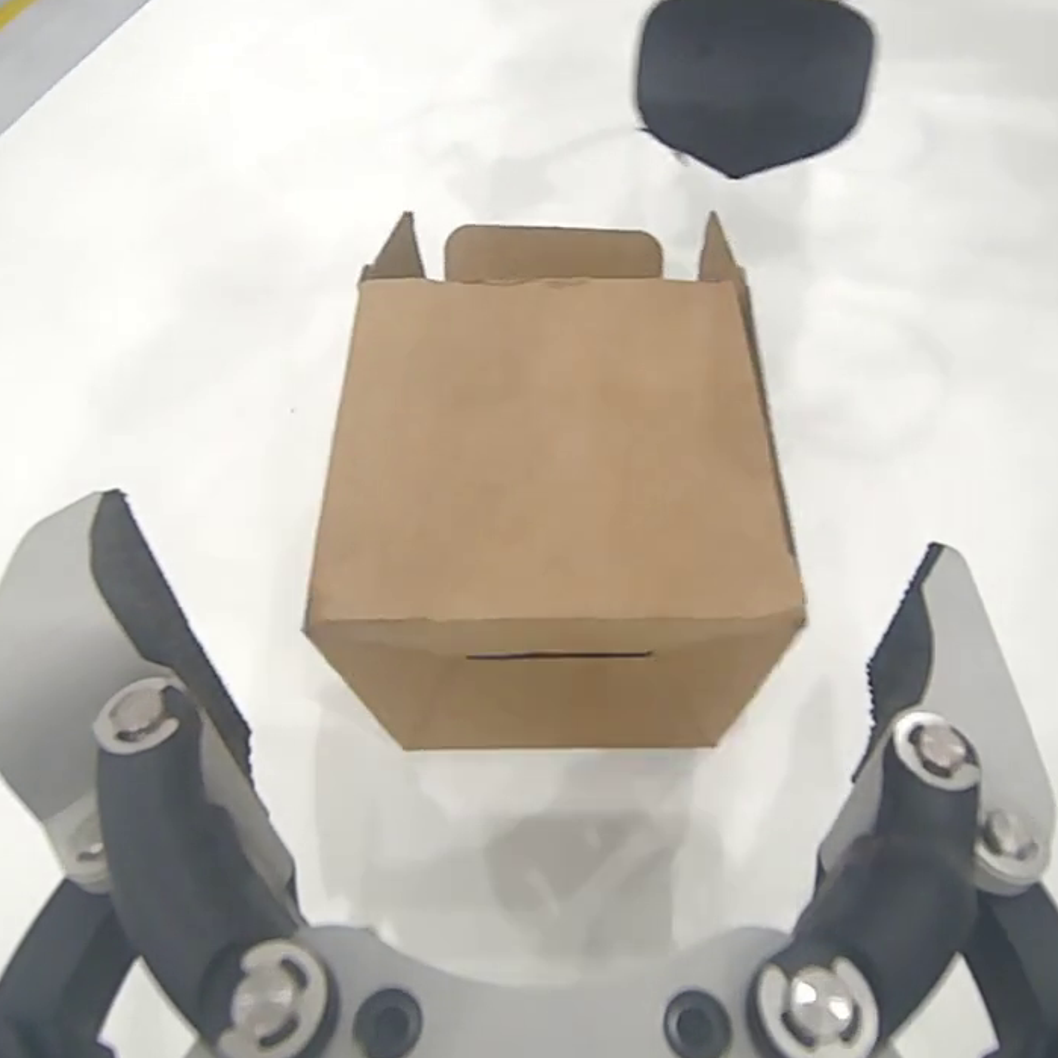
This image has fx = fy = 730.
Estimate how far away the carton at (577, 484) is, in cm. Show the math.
Physical span ≈ 8.0 cm
Endpoints: (325, 483), (782, 485)
Span in pixels = √((782 - 325)² + (485 - 483)²) = 457 px
Depth = focal length × physical span / span in pixels = 730 × 8.0 / 457 = 12.8 cm
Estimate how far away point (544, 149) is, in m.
0.313
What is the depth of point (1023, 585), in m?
0.208
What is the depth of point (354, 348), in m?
0.142
